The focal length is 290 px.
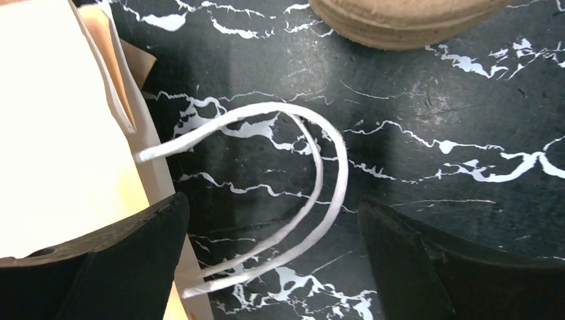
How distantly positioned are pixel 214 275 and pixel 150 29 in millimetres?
163

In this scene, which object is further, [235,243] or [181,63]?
[235,243]

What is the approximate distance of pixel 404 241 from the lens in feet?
0.301

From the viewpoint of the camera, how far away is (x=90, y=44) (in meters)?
0.106

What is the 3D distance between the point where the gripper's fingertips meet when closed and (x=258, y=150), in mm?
34

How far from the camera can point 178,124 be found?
0.580 ft

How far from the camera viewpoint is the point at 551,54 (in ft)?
0.422

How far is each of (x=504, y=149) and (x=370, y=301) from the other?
0.378 ft

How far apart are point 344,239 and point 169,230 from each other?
0.103 m

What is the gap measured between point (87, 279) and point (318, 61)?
13.3 centimetres

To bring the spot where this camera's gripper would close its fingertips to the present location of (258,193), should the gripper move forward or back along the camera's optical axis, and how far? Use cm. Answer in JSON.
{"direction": "forward", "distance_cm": 2.8}

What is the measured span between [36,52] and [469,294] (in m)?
0.158

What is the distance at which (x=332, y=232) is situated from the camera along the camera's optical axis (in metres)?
0.174

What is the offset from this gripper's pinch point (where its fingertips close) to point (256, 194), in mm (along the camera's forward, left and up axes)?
(28, 10, -2)

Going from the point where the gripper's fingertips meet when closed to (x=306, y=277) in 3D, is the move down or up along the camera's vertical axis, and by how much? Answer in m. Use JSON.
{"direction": "down", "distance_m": 0.056}

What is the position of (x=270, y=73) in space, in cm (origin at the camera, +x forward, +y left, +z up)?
(15.7, 0.4, 4.9)

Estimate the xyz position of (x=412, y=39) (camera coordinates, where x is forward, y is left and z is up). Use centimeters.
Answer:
(8.5, -4.0, 3.7)

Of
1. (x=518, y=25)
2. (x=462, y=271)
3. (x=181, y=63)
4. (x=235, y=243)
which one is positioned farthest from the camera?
(x=235, y=243)

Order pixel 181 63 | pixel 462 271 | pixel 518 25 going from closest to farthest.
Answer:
pixel 462 271, pixel 518 25, pixel 181 63

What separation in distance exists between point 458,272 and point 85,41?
13.8 cm

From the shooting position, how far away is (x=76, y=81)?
0.367 ft

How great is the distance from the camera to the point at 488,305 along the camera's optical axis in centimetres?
5.7

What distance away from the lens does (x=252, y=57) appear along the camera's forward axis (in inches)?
6.18

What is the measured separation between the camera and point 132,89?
12.8 cm

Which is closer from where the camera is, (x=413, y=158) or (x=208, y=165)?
(x=413, y=158)

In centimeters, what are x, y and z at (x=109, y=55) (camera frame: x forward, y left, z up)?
(11.7, 6.9, 4.4)
